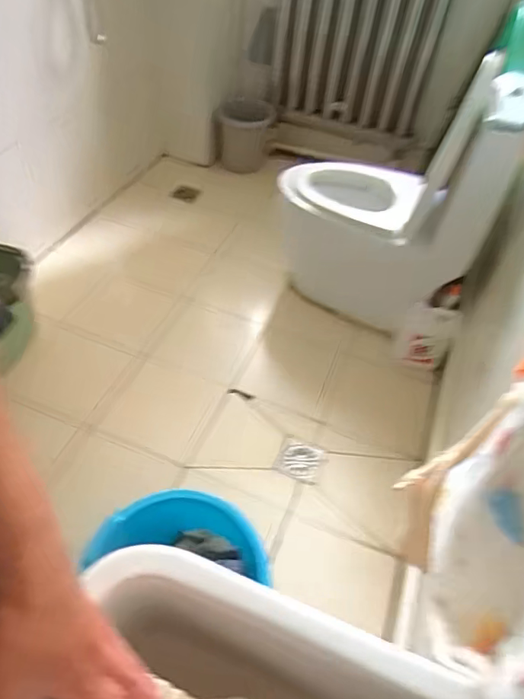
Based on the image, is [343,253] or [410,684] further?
[343,253]

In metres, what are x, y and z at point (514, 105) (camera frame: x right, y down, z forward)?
(0.683, -0.660, 1.301)

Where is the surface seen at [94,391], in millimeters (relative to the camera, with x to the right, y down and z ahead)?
(-497, 125, 1424)

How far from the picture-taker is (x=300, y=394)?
149.9 cm

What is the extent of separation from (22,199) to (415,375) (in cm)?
144.9

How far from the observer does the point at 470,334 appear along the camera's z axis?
1.436 meters

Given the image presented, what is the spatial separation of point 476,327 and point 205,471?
89.1cm

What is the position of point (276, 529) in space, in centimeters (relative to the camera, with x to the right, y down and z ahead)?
(3.6, 46.1, 123.1)

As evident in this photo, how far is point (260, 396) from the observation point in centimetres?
148.1

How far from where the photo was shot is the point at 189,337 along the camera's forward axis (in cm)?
174.5

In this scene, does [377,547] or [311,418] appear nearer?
[377,547]

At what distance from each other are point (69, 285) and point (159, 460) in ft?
2.889

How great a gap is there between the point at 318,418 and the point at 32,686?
1.225m

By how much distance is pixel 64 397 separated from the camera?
1.398 m

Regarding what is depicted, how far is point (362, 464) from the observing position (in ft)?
4.421

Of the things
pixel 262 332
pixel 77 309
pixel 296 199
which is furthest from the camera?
pixel 77 309

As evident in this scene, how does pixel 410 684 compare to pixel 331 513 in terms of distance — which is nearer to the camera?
pixel 410 684

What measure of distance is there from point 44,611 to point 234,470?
1061 millimetres

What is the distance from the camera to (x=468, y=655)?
41.8 cm

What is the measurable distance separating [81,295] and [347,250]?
3.331 feet

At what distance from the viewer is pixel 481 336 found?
1.413 m

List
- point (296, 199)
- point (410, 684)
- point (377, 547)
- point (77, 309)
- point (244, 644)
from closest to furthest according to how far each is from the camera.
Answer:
point (410, 684)
point (244, 644)
point (377, 547)
point (296, 199)
point (77, 309)

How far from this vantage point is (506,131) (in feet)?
3.837
